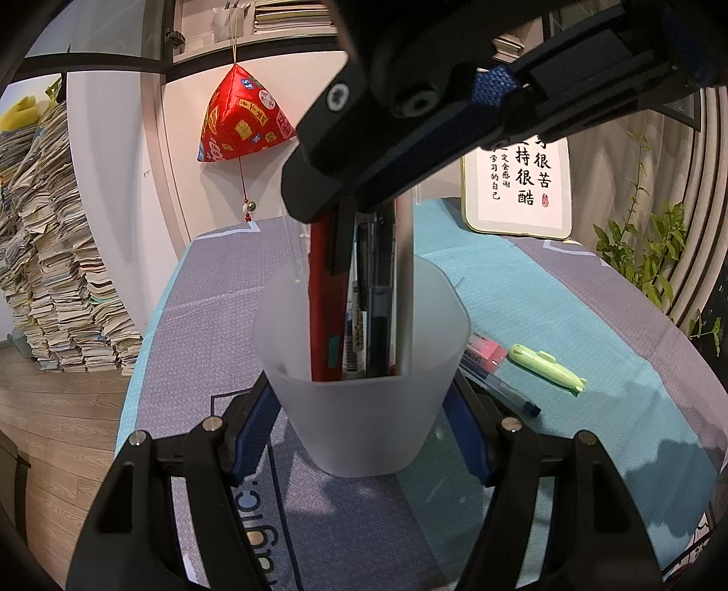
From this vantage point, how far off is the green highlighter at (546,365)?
~16.5 centimetres
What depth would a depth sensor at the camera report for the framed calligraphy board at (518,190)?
~33.6 centimetres
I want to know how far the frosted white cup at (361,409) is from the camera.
~7.9 centimetres
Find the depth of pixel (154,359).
~17.9 centimetres
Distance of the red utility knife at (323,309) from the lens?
~8.5 centimetres
